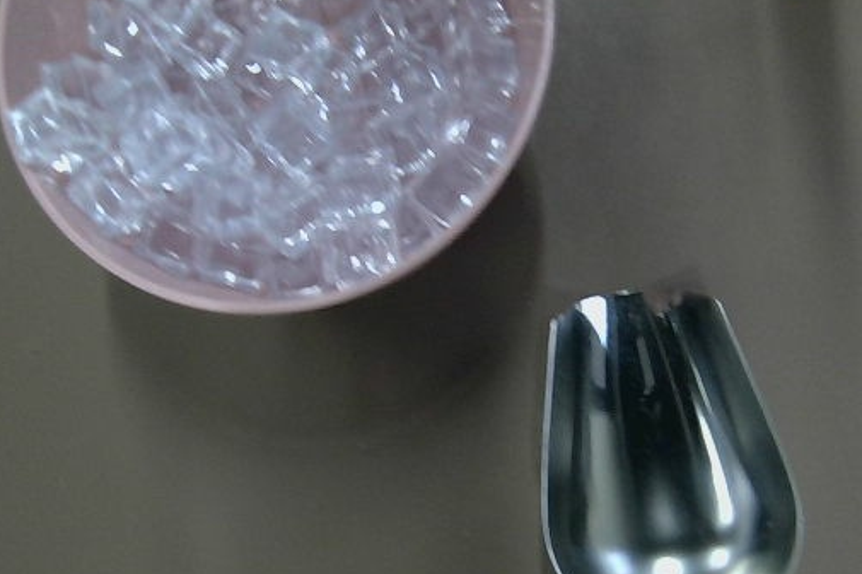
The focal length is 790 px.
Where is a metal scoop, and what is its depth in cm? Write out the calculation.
Position in the image: (669, 506)
Edges: (548, 547), (797, 547)
Size in pixels = 797 − 548 = 249 px
Physical size ≈ 9.7 cm
Distance from the camera = focal length × physical size / size in pixels = 790 × 9.7 / 249 = 30.8 cm
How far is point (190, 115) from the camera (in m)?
0.311
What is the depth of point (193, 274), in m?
0.296
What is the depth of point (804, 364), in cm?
34.6
